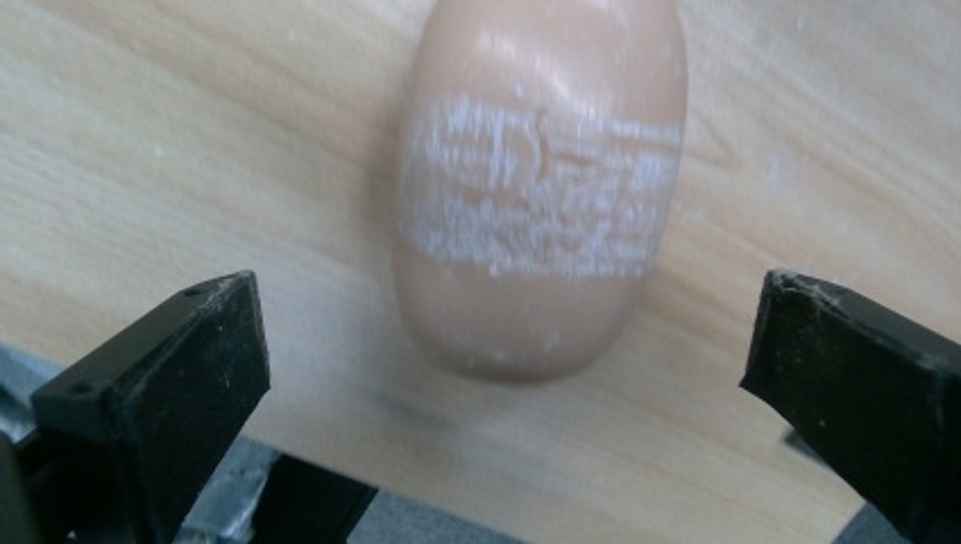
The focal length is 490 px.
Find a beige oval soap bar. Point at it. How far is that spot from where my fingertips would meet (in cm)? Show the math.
Where the fingertips would meet: pixel (518, 300), depth ~ 11.2 cm
Beige oval soap bar: pixel (549, 105), depth ~ 8.8 cm
Ahead = object depth - fingertip depth = 8.8 - 11.2 = -2.4 cm
Right of the fingertips ~ 0.4 cm
Down from the fingertips ~ -3.6 cm
Distance = sqrt(ahead**2 + right**2 + down**2) = sqrt((-2.4)**2 + 0.4**2 + (-3.6)**2) = 4.3 cm
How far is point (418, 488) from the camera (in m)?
0.141
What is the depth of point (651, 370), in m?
0.135
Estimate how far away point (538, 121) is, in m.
0.089
